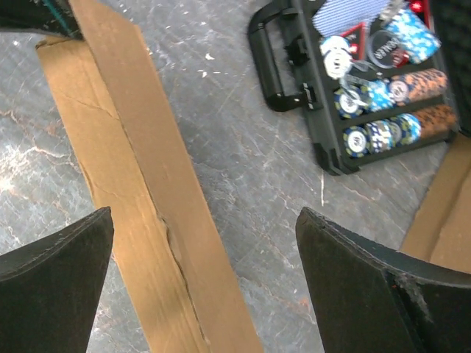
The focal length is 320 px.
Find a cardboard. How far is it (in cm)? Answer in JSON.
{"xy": [179, 279], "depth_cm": 17.0}
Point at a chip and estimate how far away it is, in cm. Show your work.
Pixel: (355, 134)
Edges: (356, 126), (356, 157)
Apparent span = 157 - 126 = 31 px
Actual span ≈ 3.9 cm
Distance from the camera = focal length · actual span / apparent span = 320 · 3.9 / 31 = 40.3 cm
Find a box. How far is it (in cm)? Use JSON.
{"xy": [463, 237], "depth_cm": 39.3}
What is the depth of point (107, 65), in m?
0.170
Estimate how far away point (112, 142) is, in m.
0.195
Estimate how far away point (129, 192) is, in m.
0.190
